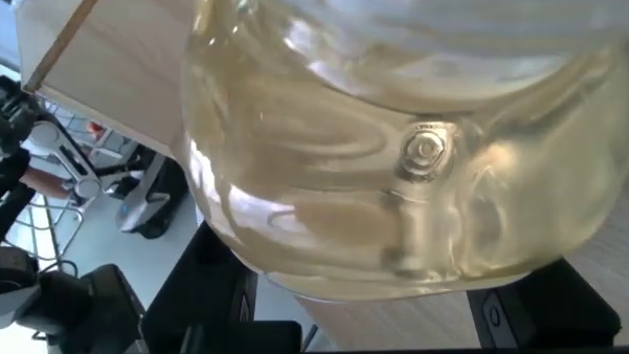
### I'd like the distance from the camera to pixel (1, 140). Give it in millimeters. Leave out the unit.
1277

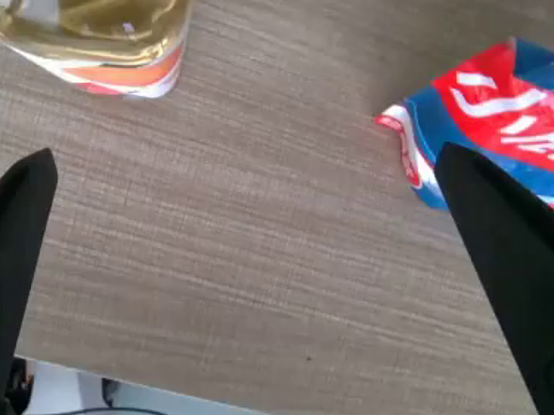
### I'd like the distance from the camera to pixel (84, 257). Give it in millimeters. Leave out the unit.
258

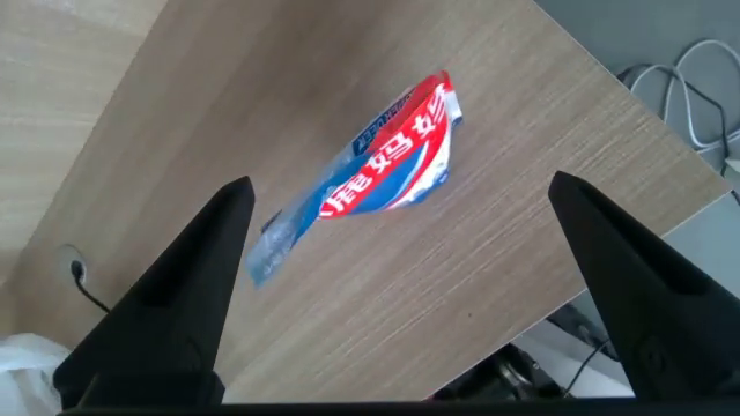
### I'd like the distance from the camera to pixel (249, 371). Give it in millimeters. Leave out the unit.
427

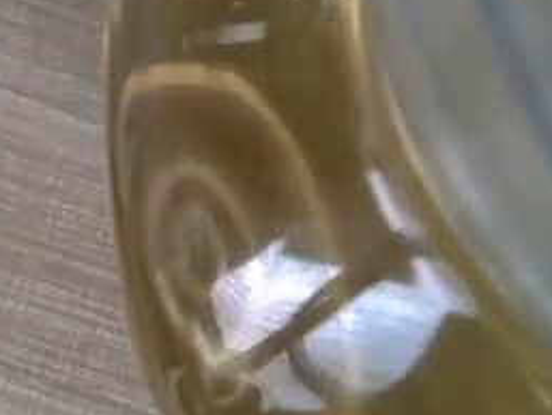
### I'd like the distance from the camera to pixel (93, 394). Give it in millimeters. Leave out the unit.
179

